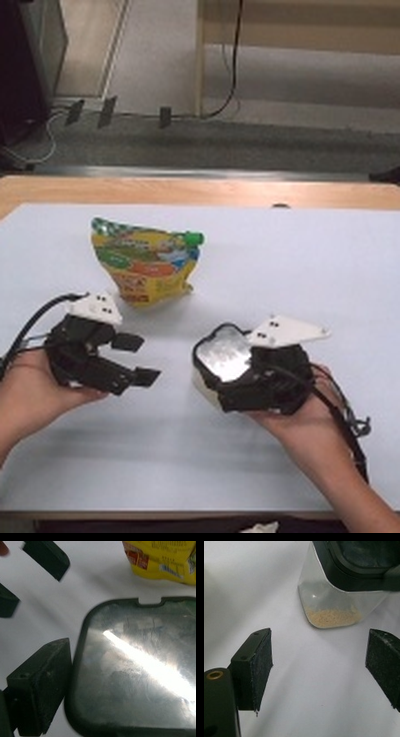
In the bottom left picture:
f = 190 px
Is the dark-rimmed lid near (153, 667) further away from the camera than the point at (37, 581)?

No.

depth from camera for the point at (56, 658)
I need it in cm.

Looks like 7.8 centimetres.

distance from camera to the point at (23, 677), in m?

0.064 metres, roughly.

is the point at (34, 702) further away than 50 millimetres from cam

Yes.

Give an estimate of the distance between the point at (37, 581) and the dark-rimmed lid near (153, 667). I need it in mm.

Close to 263 millimetres.

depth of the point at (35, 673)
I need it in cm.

The depth is 6.6 centimetres.

